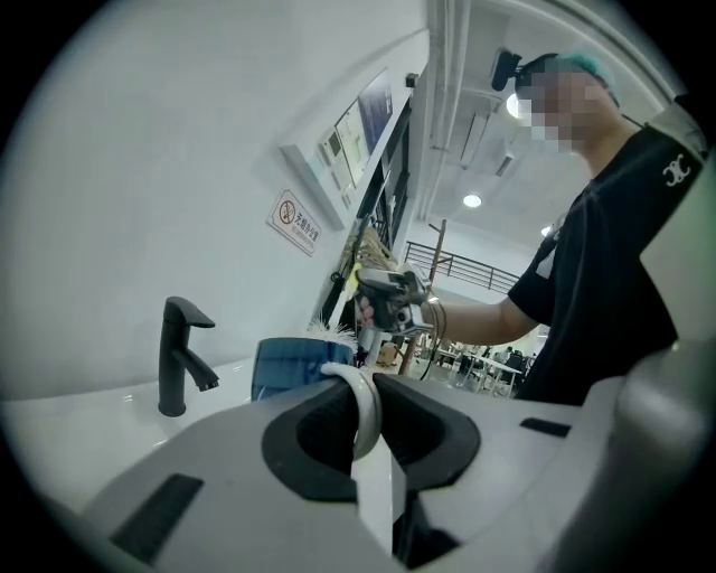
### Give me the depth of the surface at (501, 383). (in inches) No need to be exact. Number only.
115

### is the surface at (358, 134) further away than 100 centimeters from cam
no

